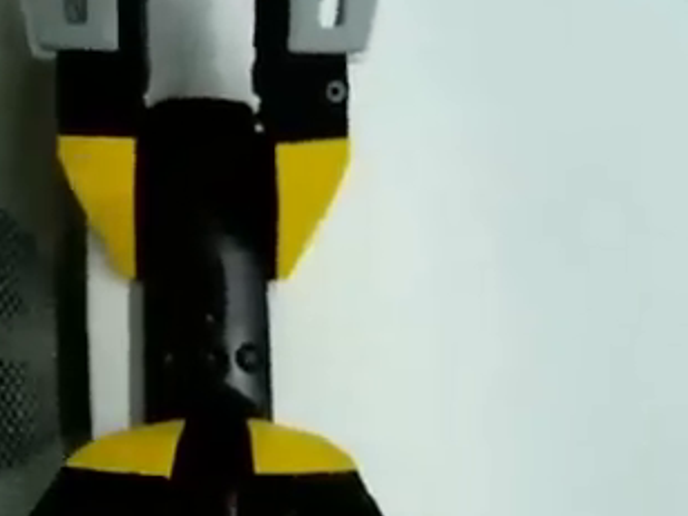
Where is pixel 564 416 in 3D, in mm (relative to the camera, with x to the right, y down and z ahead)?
(99, 69, 182)

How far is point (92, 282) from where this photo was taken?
5.24 inches

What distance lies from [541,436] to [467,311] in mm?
66

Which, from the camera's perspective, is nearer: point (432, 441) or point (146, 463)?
point (146, 463)

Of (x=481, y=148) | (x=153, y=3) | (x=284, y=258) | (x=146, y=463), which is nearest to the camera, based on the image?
(x=146, y=463)

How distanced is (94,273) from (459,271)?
12.9 cm

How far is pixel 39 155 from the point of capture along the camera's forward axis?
137mm

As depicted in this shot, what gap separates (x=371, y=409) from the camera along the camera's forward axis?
0.514 ft

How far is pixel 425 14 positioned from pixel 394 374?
0.16 m

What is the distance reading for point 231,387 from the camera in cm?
13.1

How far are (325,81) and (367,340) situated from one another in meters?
0.09

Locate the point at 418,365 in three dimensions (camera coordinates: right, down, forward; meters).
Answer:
(0.028, 0.038, 0.165)

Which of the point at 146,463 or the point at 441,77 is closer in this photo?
the point at 146,463

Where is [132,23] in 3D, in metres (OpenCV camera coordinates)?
(-0.049, -0.057, 0.096)

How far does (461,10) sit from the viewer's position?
0.709ft

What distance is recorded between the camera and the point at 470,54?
0.686 feet

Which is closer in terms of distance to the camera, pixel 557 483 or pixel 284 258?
pixel 284 258

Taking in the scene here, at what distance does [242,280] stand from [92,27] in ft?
0.27

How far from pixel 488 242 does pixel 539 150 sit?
59 mm

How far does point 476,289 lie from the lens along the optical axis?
17.9 centimetres

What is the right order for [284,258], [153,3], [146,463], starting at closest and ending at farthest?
[146,463], [284,258], [153,3]

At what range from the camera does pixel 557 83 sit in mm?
226

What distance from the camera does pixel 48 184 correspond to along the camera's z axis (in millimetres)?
138
